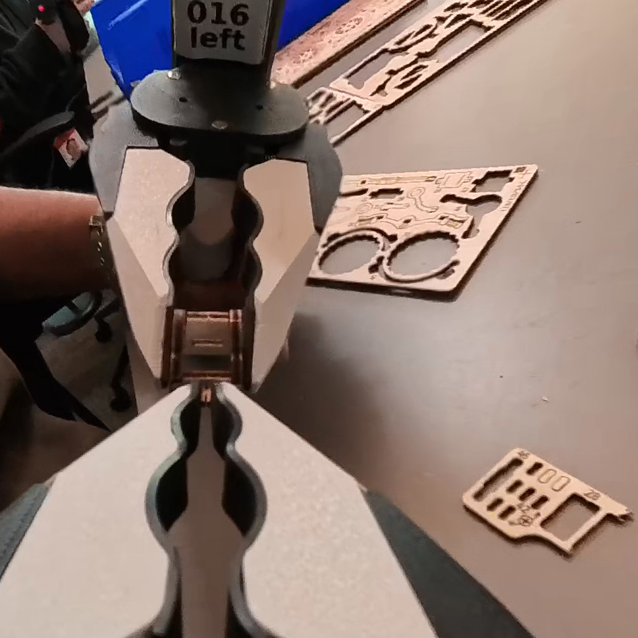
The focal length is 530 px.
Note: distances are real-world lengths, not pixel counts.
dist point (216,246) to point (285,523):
174 millimetres
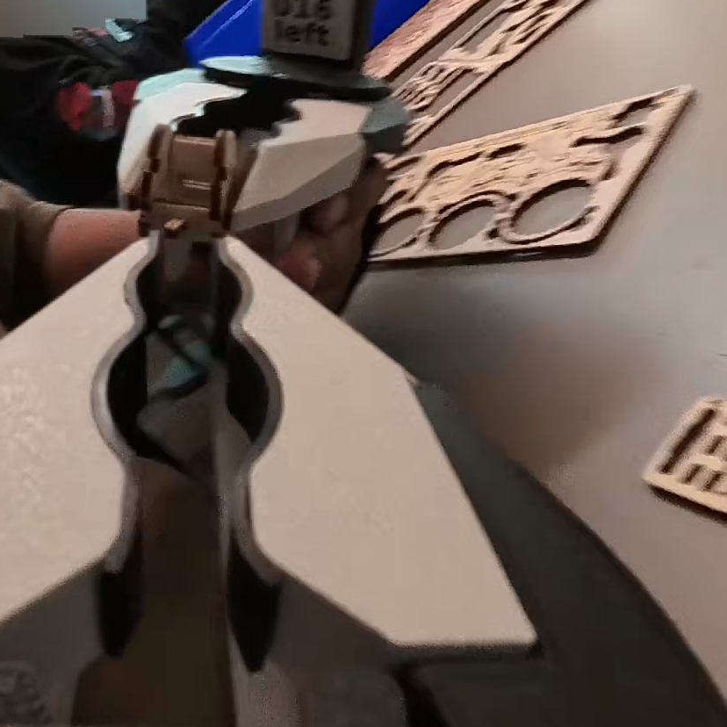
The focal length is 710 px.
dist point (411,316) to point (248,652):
147 millimetres
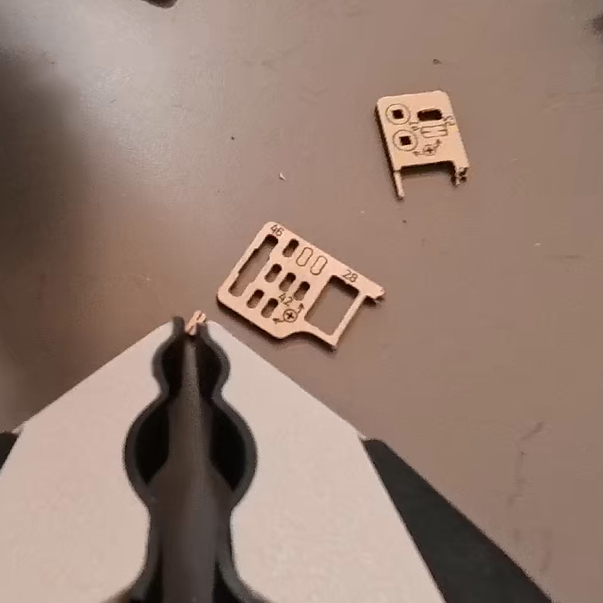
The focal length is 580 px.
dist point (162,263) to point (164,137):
40 millimetres
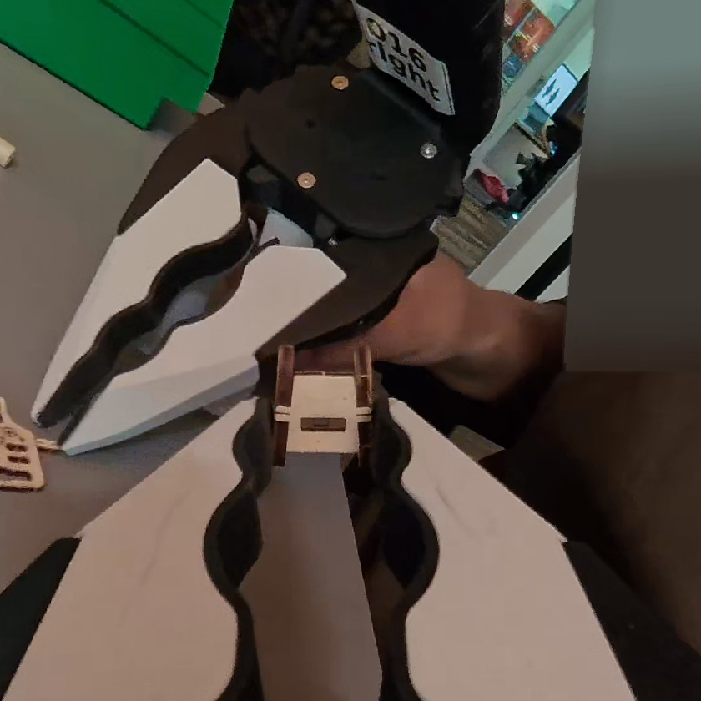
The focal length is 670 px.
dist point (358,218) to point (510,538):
151 millimetres
